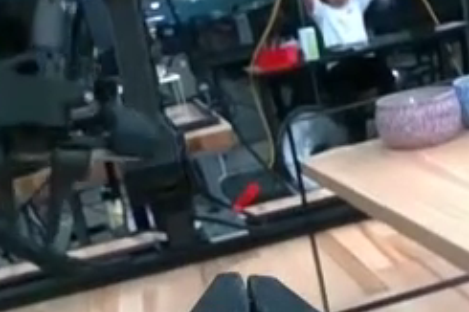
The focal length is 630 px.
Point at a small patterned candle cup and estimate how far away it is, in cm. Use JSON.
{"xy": [416, 111], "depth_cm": 46.5}
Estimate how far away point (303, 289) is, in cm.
63.2
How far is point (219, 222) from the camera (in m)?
0.810
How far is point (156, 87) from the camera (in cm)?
72.4
